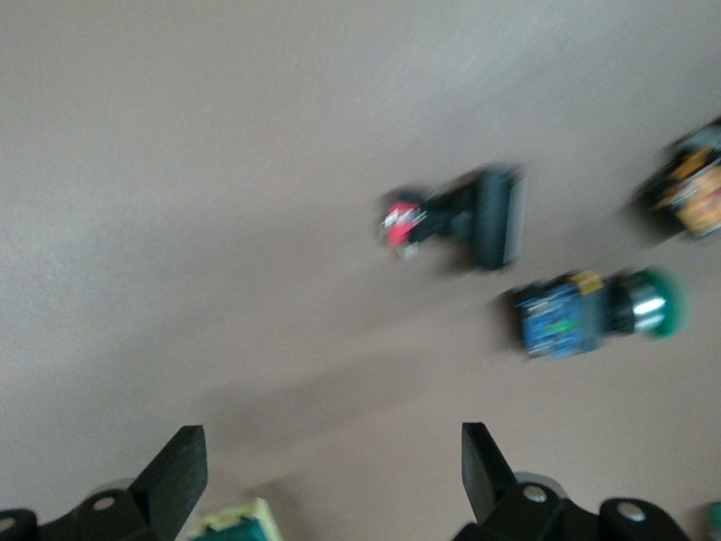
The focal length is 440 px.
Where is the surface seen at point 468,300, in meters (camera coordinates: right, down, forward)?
(0.059, 0.016, 0.244)

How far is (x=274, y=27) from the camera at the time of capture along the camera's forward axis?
0.676ft

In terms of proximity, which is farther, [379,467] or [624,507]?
[379,467]

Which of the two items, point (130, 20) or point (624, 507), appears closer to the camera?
point (624, 507)

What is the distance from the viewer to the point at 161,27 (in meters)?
0.203

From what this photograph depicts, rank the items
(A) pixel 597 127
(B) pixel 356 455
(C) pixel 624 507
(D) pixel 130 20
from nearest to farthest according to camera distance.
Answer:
(C) pixel 624 507 < (D) pixel 130 20 < (A) pixel 597 127 < (B) pixel 356 455

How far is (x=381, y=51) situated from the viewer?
0.211 m

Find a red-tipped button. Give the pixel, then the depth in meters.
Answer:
(455,220), 0.210 meters

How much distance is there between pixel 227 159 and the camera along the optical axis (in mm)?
219

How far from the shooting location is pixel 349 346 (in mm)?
246

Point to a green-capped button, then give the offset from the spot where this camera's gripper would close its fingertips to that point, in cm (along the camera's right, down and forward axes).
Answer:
(590, 311), offset (12.6, -4.0, 5.5)

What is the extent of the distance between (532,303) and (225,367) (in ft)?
0.556

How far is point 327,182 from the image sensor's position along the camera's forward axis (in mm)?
224

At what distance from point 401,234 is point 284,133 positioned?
0.077m

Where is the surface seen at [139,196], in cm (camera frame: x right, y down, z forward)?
(-11.4, -3.8, 22.0)

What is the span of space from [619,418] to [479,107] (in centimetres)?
20.7

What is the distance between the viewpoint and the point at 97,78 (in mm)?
206

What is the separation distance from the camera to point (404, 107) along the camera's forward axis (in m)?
0.218

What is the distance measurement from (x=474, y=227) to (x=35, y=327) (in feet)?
0.776
